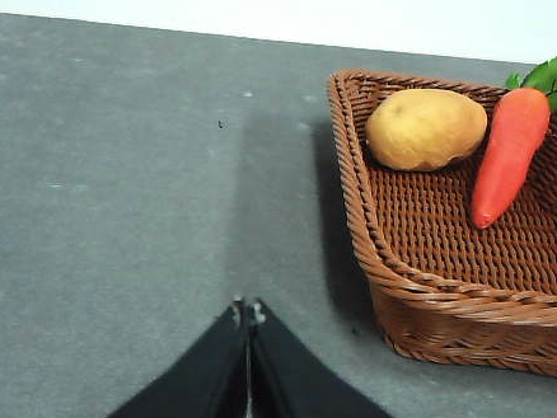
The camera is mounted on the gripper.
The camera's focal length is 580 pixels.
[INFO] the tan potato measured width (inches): 2.3
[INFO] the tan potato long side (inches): 3.4
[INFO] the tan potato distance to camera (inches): 16.0
